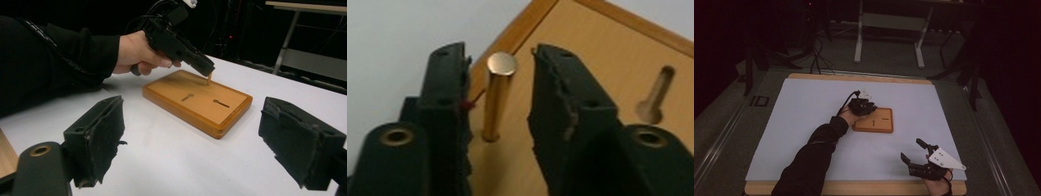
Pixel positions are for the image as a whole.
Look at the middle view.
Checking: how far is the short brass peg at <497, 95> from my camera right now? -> Estimated at 95 mm.
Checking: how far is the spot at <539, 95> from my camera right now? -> Estimated at 99 mm.
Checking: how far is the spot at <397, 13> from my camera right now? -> Estimated at 184 mm.
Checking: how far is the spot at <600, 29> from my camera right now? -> Estimated at 166 mm.
